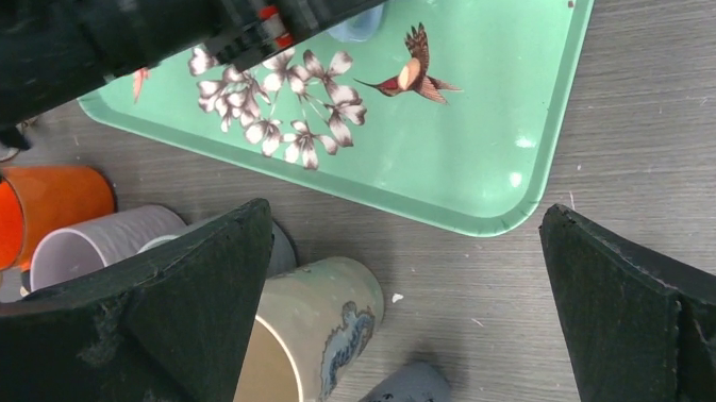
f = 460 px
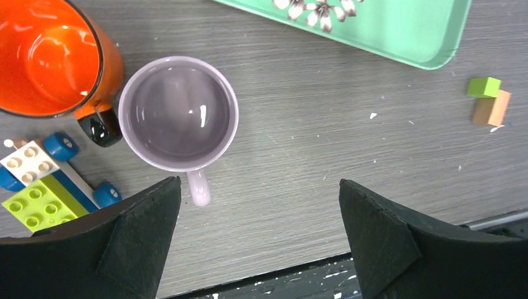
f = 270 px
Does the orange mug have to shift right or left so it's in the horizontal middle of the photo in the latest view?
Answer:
right
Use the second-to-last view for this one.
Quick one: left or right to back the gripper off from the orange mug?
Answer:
right
